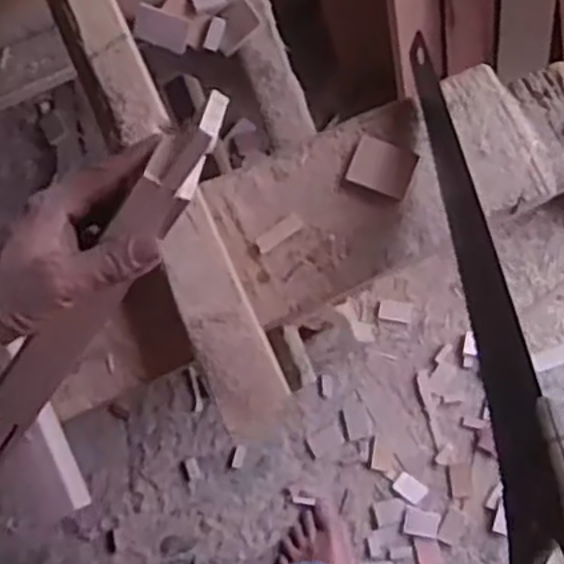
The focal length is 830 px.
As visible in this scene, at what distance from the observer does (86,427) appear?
1.41 meters

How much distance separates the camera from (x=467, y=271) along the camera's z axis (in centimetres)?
64.3

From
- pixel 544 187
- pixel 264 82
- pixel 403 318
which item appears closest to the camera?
pixel 544 187

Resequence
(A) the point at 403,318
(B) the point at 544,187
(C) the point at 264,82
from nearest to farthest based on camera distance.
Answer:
(B) the point at 544,187 < (C) the point at 264,82 < (A) the point at 403,318

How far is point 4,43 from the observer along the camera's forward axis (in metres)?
0.88

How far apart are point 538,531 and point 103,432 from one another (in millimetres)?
985

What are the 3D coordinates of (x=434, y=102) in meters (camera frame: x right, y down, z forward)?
(0.128, -0.152, 0.685)

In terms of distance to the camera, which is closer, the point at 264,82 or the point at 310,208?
the point at 310,208

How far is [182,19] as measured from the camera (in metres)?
0.86

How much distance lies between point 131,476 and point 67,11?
86.2 cm

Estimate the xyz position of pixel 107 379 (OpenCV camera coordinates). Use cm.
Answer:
(-14.3, 8.0, 72.9)

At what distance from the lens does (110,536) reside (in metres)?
1.40

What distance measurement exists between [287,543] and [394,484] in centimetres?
19.1

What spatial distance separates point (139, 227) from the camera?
507mm

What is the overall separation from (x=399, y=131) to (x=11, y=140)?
3.106 ft

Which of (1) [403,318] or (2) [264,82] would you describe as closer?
(2) [264,82]

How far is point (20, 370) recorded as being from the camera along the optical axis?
1.883 feet

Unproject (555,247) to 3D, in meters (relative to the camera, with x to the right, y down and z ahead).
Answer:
(0.462, -0.058, 1.365)

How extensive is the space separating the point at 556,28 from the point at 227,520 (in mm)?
903

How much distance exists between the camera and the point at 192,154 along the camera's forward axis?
494 mm

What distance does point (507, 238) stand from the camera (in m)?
1.38

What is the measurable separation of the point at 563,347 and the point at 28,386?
100.4cm

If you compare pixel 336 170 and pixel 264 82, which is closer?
pixel 336 170
